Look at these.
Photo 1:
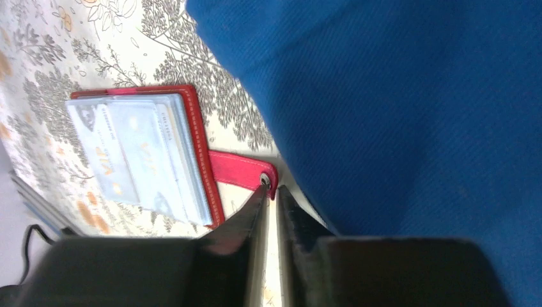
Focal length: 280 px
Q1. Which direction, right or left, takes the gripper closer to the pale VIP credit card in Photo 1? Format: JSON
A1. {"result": "left"}

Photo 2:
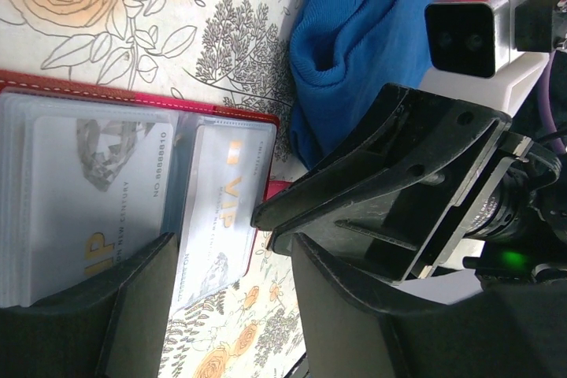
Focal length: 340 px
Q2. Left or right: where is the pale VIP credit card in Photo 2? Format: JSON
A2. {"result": "left"}

